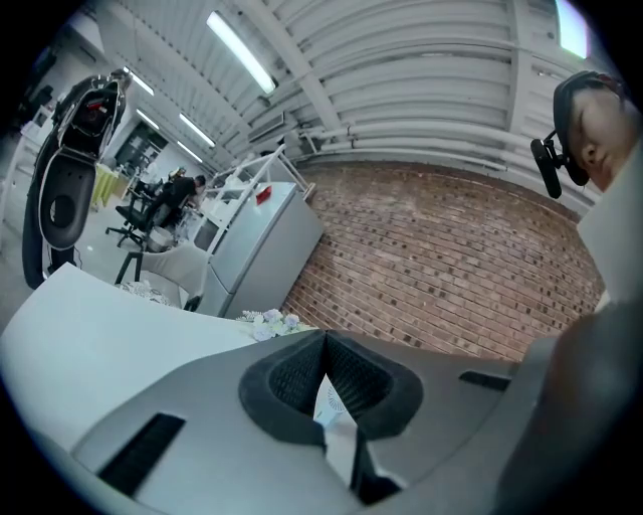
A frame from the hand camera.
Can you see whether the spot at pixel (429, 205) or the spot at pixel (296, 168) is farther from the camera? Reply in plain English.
Comparing the spot at pixel (429, 205) with the spot at pixel (296, 168), the object at greater depth is the spot at pixel (296, 168).

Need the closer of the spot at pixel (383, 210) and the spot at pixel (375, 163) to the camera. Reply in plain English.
Of the spot at pixel (383, 210) and the spot at pixel (375, 163), the camera is closer to the spot at pixel (383, 210).

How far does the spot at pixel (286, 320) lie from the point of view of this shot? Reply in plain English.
The camera is separated from the spot at pixel (286, 320) by 21.0 in.

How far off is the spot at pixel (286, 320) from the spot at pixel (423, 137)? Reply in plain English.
The distance from the spot at pixel (423, 137) to the spot at pixel (286, 320) is 75.9 in.

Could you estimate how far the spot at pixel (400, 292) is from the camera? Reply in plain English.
The spot at pixel (400, 292) is at a depth of 39.5 in.

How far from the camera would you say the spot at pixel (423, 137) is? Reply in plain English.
The spot at pixel (423, 137) sits 44.8 in from the camera.

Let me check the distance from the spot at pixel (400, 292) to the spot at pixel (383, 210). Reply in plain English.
The real-world distance between the spot at pixel (400, 292) and the spot at pixel (383, 210) is approximately 29.6 in.

